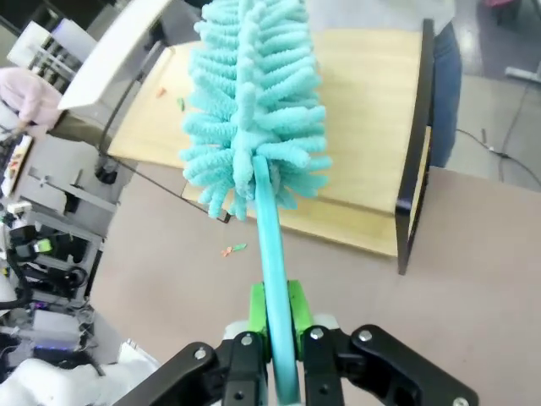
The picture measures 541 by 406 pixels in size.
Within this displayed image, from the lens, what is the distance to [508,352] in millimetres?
336

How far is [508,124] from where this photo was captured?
1067 millimetres

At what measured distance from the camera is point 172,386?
83mm

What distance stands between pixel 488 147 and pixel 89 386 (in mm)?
1675

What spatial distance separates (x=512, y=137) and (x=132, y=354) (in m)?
1.70

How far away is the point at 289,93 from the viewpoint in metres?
0.15

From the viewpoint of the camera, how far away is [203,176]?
15.7 centimetres

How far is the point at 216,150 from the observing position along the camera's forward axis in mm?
156

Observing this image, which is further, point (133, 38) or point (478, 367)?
point (133, 38)

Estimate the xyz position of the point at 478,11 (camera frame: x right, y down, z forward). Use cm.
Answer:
(133.2, -126.0, 127.5)

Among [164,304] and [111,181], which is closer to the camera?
[164,304]

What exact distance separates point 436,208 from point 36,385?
889 mm

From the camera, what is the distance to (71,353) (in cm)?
157.1

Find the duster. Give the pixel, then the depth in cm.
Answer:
[249, 101], 14.0 cm

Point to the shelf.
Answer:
[373, 127]

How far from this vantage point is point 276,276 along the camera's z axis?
0.12 m

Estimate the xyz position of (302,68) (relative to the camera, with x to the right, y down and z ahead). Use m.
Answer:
(0.019, -0.074, 0.146)

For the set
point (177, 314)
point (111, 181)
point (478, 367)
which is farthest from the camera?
point (111, 181)

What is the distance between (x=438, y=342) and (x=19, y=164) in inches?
69.28
